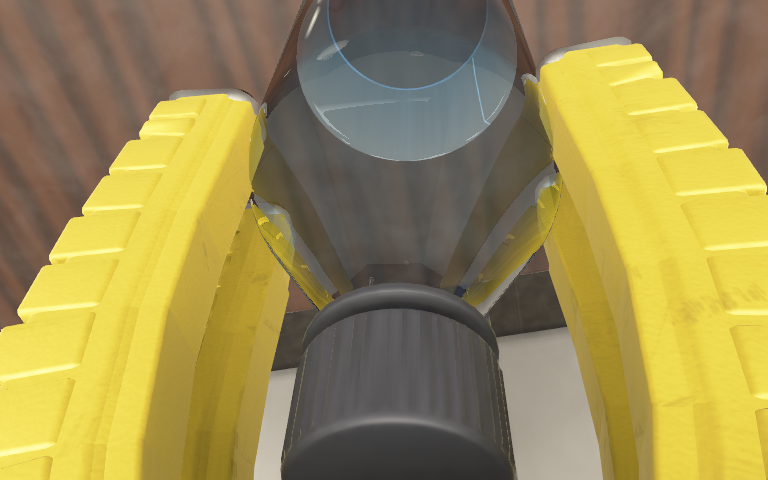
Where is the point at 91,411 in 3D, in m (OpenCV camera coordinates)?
(-0.034, 0.020, 0.077)

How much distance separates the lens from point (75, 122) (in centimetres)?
60.4

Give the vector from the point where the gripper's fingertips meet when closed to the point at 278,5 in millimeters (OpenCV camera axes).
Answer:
(-90, -175, 394)

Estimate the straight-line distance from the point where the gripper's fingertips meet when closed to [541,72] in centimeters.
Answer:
3.5

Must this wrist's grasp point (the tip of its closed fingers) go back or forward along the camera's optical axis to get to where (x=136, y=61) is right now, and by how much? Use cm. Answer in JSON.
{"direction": "forward", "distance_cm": 42.3}

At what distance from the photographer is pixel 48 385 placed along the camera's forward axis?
80 millimetres

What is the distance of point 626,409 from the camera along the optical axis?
0.337 ft

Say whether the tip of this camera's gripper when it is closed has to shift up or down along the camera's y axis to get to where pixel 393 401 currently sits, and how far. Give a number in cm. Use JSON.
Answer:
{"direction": "down", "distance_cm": 3.4}

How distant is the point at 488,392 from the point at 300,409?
0.024 metres

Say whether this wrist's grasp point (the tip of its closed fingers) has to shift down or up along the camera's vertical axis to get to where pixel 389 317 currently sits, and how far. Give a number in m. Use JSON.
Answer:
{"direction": "down", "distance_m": 0.026}

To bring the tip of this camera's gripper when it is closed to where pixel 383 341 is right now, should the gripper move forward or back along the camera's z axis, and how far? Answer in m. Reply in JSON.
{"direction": "back", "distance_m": 0.061}

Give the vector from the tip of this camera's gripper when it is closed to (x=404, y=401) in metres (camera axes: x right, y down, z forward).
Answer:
(-0.002, 0.034, -0.070)

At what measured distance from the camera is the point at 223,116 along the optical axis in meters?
0.130

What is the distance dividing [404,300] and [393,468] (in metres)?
0.023

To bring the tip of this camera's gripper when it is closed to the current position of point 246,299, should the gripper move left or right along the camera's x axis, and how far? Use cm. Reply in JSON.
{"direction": "left", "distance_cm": 3.2}

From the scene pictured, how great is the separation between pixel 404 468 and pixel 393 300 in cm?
2.3

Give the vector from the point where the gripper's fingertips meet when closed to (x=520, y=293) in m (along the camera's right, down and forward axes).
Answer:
(0.348, 0.154, 1.564)

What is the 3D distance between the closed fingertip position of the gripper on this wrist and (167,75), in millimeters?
488

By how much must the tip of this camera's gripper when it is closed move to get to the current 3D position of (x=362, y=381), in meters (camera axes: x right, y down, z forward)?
(-0.007, 0.033, -0.067)

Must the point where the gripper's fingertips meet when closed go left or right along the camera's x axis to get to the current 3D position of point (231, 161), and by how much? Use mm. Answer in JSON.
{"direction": "left", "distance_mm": 32}
